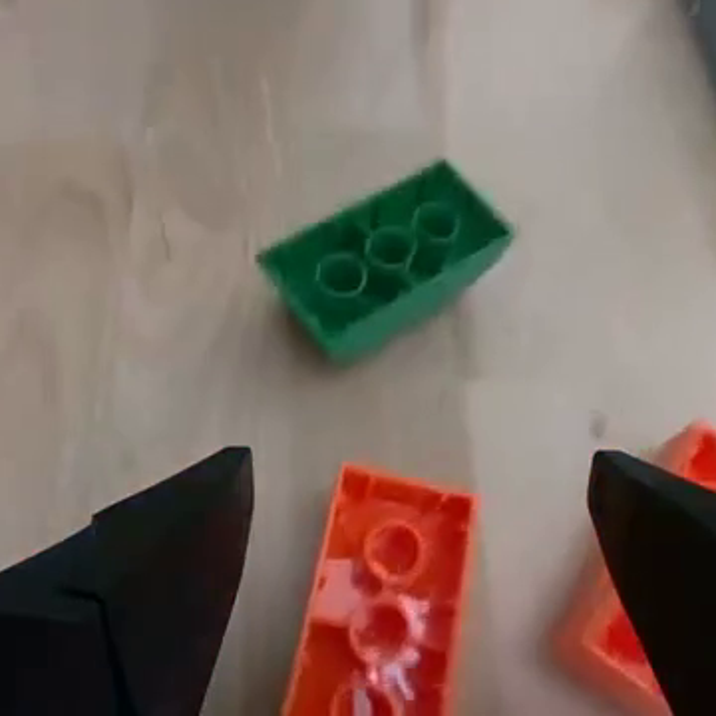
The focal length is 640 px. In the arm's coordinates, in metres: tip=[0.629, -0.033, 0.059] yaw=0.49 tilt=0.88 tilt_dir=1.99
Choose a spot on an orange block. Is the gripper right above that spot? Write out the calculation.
Orange block: at (384, 599)
Going straight down, the gripper lands at: (404, 525)
Offset right in the image ≈ -0.005 m
Offset up in the image ≈ -0.016 m
Image right, in the arm's axes = (cos(yaw), sin(yaw)) = (cos(0.49), sin(0.49)) = (0.882, 0.471)
Image up, in the arm's axes = (-sin(yaw), cos(yaw)) = (-0.471, 0.882)
Move = offset right · image right + offset up · image up = -0.005 · (0.882, 0.471) + (-0.016) · (-0.471, 0.882) = (0.003, -0.016) m
New position = tip + move = (0.629, -0.033) + (0.003, -0.016) = (0.632, -0.049) m
Length of the move = √(0.003² + (-0.016)²) = 0.016 m
Lined up (within 0.02 m)? 0.016 < 0.02, so yes
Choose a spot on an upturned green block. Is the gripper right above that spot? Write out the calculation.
Upturned green block: at (384, 261)
Going straight down, the gripper lands at: (404, 525)
Offset right in the image ≈ -0.003 m
Offset up in the image ≈ 0.072 m
Image right, in the arm's axes = (cos(yaw), sin(yaw)) = (cos(0.49), sin(0.49)) = (0.882, 0.471)
Image up, in the arm's axes = (-sin(yaw), cos(yaw)) = (-0.471, 0.882)
Move = offset right · image right + offset up · image up = -0.003 · (0.882, 0.471) + 0.072 · (-0.471, 0.882) = (-0.037, 0.062) m
New position = tip + move = (0.629, -0.033) + (-0.037, 0.062) = (0.592, 0.029) m
Length of the move = √((-0.037)² + 0.062²) = 0.072 m
Lined up (within 0.02 m)? 0.072 ≥ 0.02, so no
